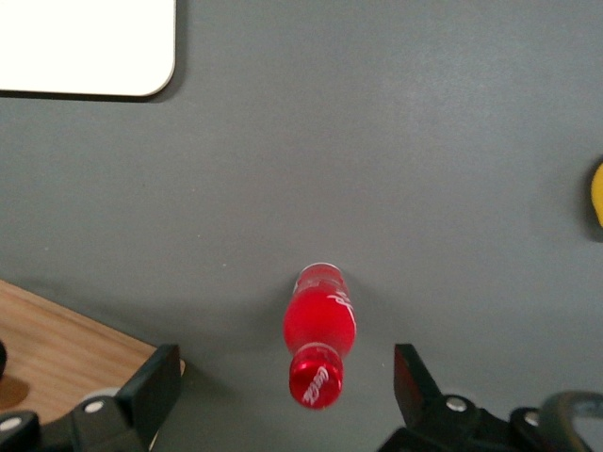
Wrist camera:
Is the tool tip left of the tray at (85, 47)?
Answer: nope
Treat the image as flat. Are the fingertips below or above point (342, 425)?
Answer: above
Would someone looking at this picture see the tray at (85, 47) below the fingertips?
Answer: nope
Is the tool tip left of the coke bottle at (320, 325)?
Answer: yep
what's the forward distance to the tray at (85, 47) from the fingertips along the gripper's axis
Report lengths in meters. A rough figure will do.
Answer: 0.21 m
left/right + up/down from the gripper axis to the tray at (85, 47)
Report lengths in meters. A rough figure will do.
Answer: left by 0.20 m, up by 0.20 m
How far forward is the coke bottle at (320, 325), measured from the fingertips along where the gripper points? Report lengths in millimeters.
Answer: 71 mm
